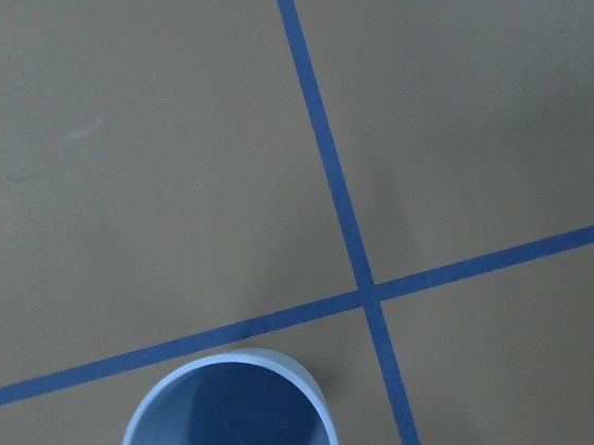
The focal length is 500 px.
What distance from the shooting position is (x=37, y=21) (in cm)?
32.3

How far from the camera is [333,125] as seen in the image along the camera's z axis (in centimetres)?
30.1

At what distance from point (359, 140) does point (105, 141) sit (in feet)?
0.508

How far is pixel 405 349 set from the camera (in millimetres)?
281

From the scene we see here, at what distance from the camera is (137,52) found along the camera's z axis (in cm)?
31.5

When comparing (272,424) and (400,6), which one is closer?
(272,424)

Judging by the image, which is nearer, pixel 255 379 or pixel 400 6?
pixel 255 379

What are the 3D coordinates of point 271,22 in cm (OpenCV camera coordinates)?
(-1.5, -12.4, 31.2)

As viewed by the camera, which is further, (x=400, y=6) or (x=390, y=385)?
(x=400, y=6)

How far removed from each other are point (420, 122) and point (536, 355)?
0.497ft

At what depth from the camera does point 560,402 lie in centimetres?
27.2

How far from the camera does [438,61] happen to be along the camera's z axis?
303 millimetres

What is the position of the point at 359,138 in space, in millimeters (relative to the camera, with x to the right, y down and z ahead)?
(38, -51, 299)

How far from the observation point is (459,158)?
11.57 inches

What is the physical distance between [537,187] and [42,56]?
314 mm

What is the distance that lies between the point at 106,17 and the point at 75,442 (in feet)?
0.846

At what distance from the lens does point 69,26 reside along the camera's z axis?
321 mm

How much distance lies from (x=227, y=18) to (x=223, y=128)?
0.232 feet

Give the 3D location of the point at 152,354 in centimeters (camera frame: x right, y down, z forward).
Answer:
(-8.4, 7.7, 29.0)

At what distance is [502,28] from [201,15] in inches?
7.33

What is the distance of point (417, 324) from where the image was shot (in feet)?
0.928
